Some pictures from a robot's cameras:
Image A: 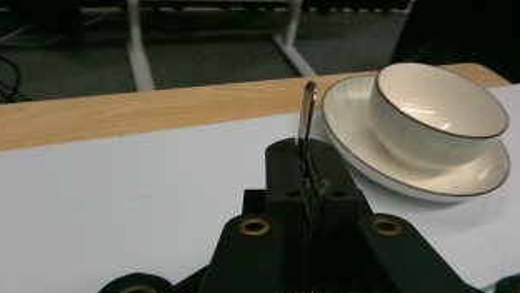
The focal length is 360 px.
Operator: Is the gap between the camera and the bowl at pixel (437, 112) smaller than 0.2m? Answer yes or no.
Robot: No.
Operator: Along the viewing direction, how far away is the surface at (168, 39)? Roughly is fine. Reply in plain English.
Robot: It's about 1.9m away.
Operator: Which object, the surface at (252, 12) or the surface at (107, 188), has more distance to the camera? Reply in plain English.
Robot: The surface at (252, 12), it's more distant.
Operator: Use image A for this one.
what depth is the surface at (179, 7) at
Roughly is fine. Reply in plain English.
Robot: Somewhere near 2.1m.
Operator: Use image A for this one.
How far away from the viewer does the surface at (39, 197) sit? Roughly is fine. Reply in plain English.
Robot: Depth: 0.3m.
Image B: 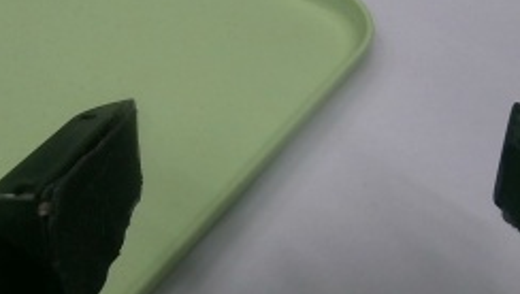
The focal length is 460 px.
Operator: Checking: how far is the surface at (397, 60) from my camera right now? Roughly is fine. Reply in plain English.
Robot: 0.2m, roughly.
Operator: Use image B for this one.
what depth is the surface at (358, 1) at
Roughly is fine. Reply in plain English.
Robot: The surface at (358, 1) sits about 0.2m away.
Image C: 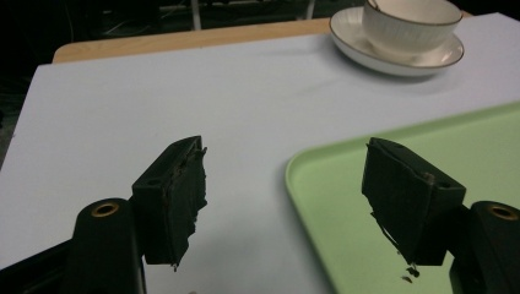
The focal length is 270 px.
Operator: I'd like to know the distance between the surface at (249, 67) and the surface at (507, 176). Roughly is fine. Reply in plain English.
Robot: Around 0.3m.
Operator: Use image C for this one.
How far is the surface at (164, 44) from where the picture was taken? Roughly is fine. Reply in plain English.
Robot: It's roughly 0.4m from the lens.
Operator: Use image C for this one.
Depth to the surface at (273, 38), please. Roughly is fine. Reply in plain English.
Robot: Around 0.4m.
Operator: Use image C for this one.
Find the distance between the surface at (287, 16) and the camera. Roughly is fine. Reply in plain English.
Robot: It's roughly 2.0m from the lens.
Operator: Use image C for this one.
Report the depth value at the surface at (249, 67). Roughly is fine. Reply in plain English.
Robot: The camera is 0.3m from the surface at (249, 67).
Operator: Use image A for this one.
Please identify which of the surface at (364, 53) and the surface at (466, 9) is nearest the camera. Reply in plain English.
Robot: The surface at (466, 9), it seems.
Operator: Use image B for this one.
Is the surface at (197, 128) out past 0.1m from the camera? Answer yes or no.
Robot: Yes.
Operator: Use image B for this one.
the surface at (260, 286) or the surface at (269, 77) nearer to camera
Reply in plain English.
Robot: the surface at (260, 286)
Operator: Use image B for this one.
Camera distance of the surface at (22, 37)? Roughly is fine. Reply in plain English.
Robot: Estimated at 0.2m.
